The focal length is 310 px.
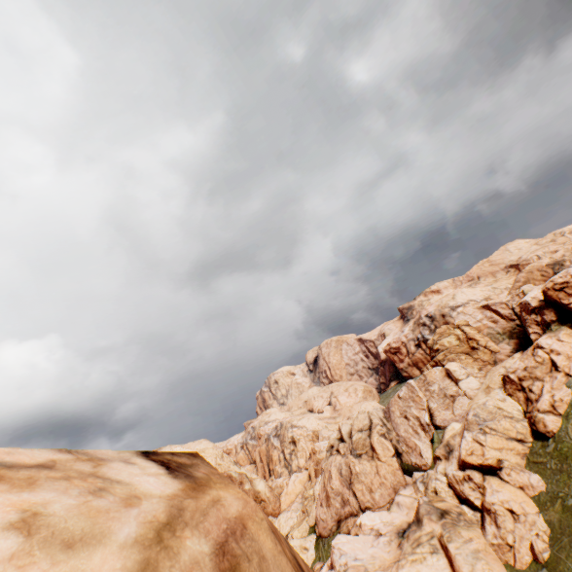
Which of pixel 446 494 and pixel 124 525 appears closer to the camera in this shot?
pixel 124 525

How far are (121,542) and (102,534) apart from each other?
66 millimetres

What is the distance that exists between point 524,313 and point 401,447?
769 inches

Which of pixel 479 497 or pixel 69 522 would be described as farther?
pixel 479 497

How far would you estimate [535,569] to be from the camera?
63.4 feet

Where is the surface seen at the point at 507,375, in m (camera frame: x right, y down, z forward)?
(21.51, 8.65, 30.14)

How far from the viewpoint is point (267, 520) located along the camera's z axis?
1524 mm

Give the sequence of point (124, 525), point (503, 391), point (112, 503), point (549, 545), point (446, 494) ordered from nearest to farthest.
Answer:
point (124, 525)
point (112, 503)
point (549, 545)
point (446, 494)
point (503, 391)

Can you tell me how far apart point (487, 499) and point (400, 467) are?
1018cm

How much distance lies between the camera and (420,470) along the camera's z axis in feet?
105

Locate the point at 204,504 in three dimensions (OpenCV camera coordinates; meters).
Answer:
(-0.35, 0.96, 1.39)

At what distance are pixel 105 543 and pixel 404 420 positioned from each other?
132ft

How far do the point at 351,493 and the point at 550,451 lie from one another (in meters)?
19.3

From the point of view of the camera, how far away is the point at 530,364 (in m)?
28.4

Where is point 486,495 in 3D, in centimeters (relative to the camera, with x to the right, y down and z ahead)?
(1558, 1623, 2423)

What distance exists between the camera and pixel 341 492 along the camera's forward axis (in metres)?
34.1

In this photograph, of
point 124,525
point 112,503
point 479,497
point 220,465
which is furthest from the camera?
point 220,465

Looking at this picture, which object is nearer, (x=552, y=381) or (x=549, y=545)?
(x=549, y=545)

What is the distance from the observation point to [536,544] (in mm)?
19890

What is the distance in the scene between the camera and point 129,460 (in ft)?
5.75

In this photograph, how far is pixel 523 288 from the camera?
3504 centimetres

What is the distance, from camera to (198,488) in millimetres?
1551

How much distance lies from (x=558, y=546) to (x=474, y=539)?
495 cm
